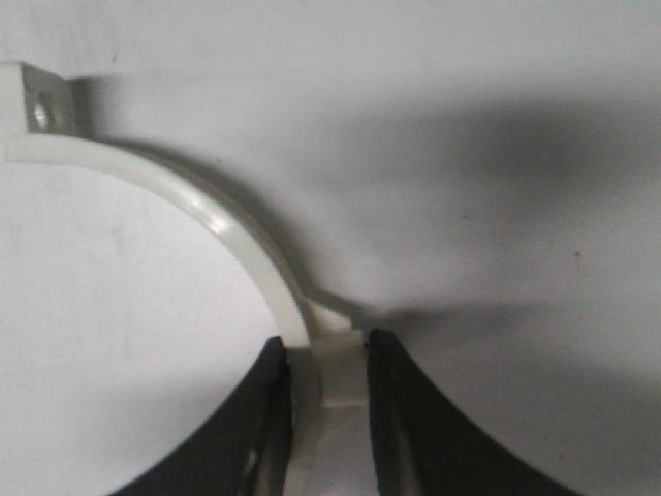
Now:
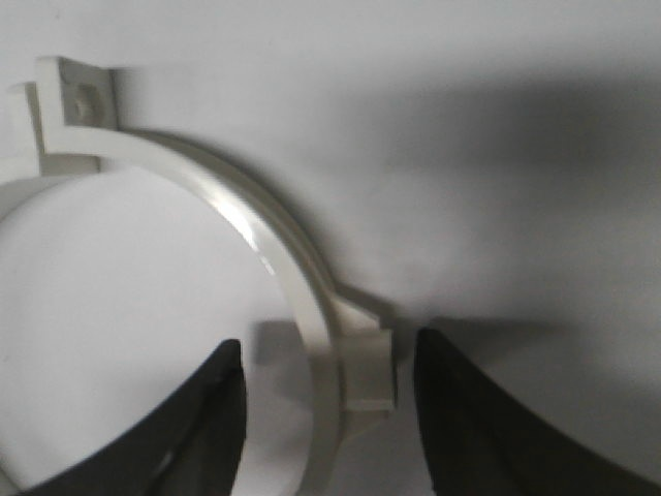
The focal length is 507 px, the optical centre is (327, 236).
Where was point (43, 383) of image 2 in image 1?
out of view
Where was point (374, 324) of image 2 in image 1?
moved
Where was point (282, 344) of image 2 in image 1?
out of view
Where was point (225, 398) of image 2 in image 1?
on the gripper
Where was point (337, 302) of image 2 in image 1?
moved
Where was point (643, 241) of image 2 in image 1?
out of view
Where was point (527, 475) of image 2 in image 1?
on the gripper
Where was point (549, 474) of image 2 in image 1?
on the gripper
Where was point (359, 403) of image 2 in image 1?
moved
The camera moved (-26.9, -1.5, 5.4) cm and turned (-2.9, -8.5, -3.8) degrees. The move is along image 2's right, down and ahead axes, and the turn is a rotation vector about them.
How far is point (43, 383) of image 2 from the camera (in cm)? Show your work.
In image 1: out of view, so can't triangulate
Estimated depth ≈ 14.2 cm
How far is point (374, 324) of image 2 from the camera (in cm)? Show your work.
In image 1: it moved, so can't triangulate
Estimated depth ≈ 11.3 cm
